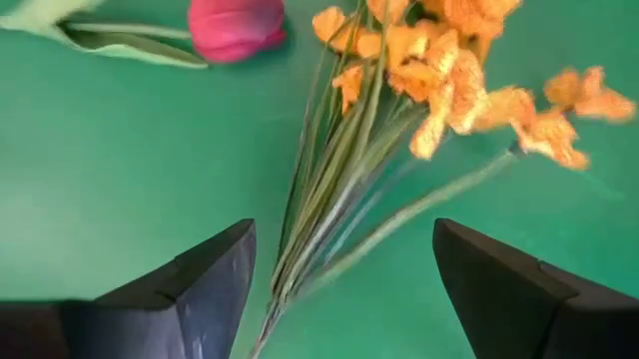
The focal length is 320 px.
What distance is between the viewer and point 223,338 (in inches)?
3.09

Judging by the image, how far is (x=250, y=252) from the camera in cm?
9.5

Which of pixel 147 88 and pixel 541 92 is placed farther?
pixel 147 88

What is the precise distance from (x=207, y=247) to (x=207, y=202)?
117mm

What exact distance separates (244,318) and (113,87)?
0.160m

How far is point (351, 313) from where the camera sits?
0.587ft

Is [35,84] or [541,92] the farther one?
[35,84]

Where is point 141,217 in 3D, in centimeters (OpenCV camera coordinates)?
(-11.2, 2.5, 20.1)

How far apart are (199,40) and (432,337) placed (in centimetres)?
19.5

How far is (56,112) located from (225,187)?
0.407 ft

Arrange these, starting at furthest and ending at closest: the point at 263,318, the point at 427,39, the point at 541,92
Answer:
the point at 263,318 → the point at 541,92 → the point at 427,39

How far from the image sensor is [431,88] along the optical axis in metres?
0.131

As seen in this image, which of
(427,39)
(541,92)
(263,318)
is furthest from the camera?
(263,318)

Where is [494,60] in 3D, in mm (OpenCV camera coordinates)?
(88, -59, 161)

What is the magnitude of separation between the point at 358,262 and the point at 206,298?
117mm

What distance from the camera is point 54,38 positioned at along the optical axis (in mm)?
191

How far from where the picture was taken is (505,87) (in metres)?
0.161

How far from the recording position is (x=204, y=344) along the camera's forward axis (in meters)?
0.069

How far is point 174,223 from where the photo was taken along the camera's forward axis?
197 millimetres

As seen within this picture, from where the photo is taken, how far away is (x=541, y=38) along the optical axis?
15.7 centimetres

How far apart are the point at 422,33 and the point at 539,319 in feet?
0.362

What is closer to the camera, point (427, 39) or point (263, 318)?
point (427, 39)

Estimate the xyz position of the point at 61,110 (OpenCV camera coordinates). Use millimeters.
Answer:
(-164, -43, 203)
